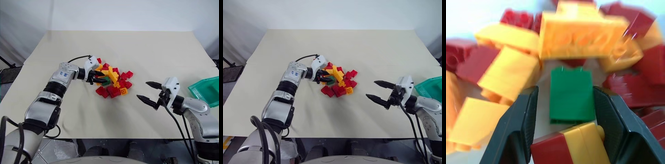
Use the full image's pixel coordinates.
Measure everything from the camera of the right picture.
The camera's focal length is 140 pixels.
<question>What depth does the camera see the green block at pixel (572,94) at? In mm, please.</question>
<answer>99 mm</answer>
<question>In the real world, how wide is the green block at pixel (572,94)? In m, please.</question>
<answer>0.03 m</answer>
